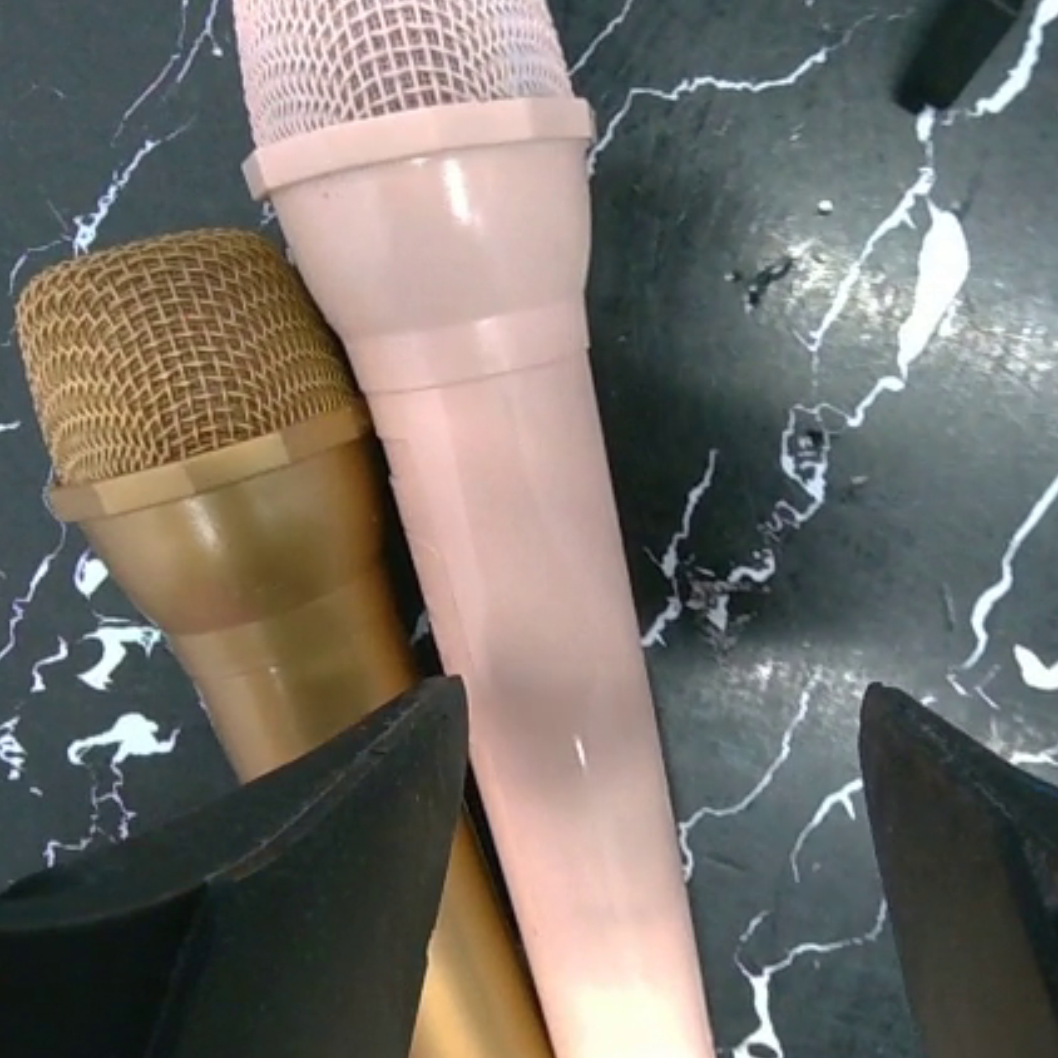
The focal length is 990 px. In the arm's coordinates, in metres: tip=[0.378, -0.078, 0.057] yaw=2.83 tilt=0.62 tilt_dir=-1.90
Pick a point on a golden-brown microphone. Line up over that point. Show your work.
Golden-brown microphone: pixel (204, 419)
Spot straight below the gripper: (660, 627)
Offset right in the picture ~ -0.063 m
Offset up in the picture ~ 0.044 m
Picture right, in the arm's axes = (cos(yaw), sin(yaw)) = (cos(2.83), sin(2.83)) = (-0.952, 0.307)
Picture up, in the arm's axes = (-sin(yaw), cos(yaw)) = (-0.307, -0.952)
Move = offset right * picture right + offset up * picture up = -0.063 * (-0.952, 0.307) + 0.044 * (-0.307, -0.952) = (0.046, -0.061) m
Goal = tip + move = (0.378, -0.078) + (0.046, -0.061) = (0.424, -0.139) m
Length of the move = sqrt(0.046**2 + (-0.061)**2) = 0.076 m
Lined up before the move (within 0.02 m)? 0.076 >= 0.02, so no
